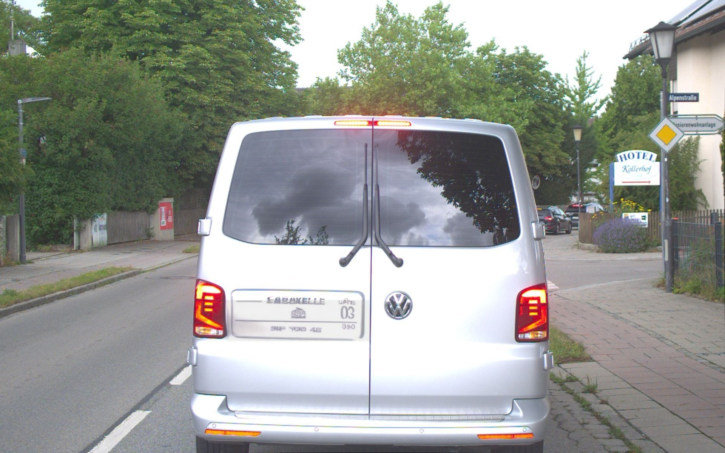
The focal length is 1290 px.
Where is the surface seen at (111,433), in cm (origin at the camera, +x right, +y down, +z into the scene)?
(-165, 139, 859)

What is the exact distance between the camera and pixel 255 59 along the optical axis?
4974 centimetres

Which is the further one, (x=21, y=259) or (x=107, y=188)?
(x=107, y=188)

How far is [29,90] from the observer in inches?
1439

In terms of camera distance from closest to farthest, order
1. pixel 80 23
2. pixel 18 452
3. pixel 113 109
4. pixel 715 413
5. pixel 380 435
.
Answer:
pixel 380 435 → pixel 18 452 → pixel 715 413 → pixel 113 109 → pixel 80 23

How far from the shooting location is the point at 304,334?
20.3 ft

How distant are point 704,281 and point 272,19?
34.9 m

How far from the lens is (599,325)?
15230 millimetres

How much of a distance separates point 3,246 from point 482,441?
74.5ft

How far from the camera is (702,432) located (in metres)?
8.55

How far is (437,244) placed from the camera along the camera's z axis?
20.1 feet

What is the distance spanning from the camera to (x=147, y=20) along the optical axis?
48.0 metres

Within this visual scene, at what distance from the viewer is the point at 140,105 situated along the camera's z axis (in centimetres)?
3693

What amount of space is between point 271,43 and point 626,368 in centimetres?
4223

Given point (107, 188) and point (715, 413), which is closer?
point (715, 413)

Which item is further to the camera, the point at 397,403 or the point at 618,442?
the point at 618,442

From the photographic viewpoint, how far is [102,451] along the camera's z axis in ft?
26.2

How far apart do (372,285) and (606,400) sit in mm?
4447

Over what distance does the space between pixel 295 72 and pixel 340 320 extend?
48.7m

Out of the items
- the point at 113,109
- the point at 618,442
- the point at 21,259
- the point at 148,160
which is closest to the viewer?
the point at 618,442

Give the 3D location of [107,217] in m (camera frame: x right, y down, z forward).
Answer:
(-7.38, -0.12, 37.72)

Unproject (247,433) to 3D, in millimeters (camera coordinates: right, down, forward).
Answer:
(-538, 999, 6159)

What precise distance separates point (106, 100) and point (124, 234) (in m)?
6.07
